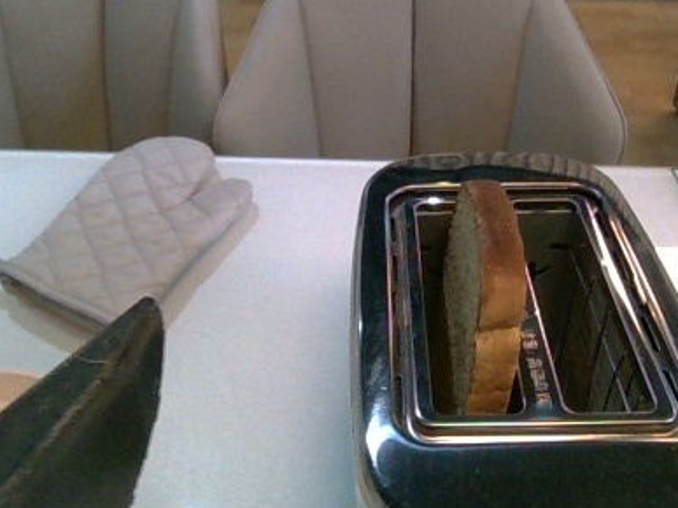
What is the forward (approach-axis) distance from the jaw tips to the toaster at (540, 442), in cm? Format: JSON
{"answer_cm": 10.2}
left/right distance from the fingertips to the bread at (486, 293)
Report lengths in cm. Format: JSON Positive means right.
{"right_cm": 3.9}
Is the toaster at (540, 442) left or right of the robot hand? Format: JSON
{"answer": "right"}
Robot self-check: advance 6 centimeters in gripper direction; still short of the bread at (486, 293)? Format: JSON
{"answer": true}
